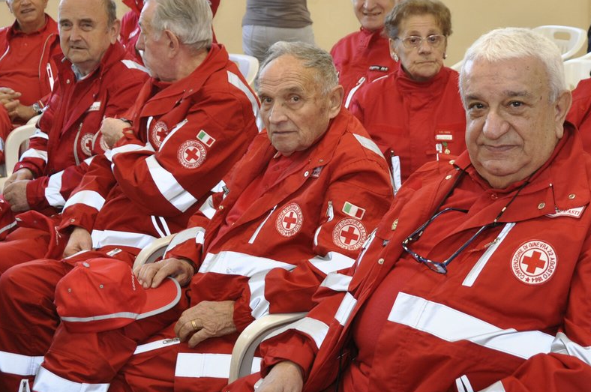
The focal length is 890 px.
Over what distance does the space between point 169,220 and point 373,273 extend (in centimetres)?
116

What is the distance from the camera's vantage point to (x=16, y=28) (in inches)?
194

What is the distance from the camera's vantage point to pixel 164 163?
274 cm

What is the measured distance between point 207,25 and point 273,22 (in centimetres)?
269

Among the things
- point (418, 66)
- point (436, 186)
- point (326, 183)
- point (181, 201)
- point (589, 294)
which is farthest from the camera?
point (418, 66)

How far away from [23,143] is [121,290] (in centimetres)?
202

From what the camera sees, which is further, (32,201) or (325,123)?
(32,201)

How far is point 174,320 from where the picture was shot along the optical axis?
7.99ft

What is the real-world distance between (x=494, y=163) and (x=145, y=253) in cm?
126

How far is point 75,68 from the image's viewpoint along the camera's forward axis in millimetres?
3493

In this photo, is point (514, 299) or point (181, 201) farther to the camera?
point (181, 201)

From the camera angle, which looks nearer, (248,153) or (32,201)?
(248,153)

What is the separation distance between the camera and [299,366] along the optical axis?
1.90m

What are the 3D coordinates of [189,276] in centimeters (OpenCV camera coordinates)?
(-29, 23, 254)

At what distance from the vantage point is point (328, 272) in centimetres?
219

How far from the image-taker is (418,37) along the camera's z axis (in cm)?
330

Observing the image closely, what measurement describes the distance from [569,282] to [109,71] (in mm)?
2185

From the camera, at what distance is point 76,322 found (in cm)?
228

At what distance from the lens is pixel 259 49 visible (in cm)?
564

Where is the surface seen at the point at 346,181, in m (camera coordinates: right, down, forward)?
(0.13, -0.04, 2.30)

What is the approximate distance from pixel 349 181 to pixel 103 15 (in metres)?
1.46

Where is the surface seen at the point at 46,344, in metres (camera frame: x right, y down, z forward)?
(-0.70, 0.42, 2.61)

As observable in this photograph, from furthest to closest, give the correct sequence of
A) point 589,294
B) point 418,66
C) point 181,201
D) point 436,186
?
point 418,66, point 181,201, point 436,186, point 589,294
